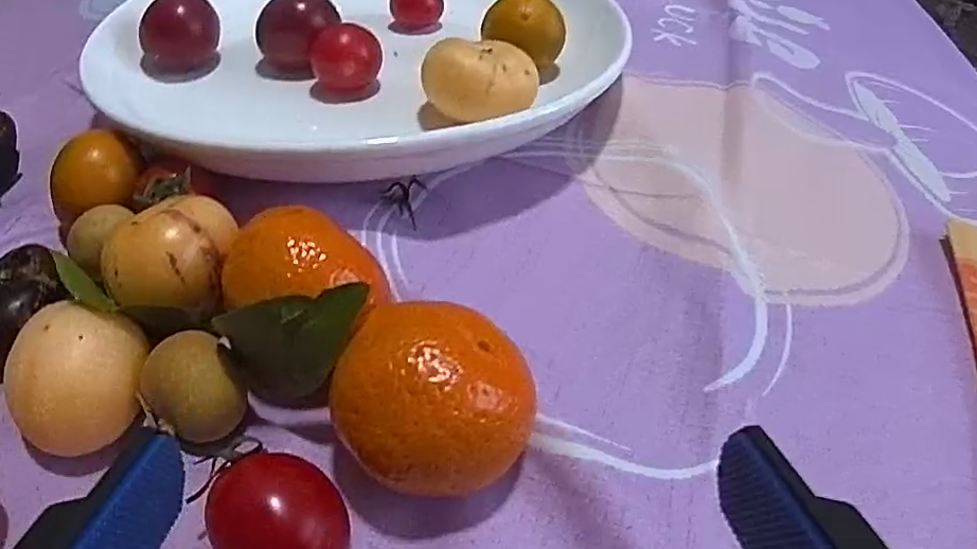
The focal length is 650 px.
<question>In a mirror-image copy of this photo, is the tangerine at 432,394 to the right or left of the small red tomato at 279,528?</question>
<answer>left</answer>
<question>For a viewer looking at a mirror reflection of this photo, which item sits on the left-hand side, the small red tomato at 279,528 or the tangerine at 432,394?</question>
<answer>the tangerine</answer>
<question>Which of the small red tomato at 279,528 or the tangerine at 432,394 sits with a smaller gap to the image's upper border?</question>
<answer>the tangerine</answer>
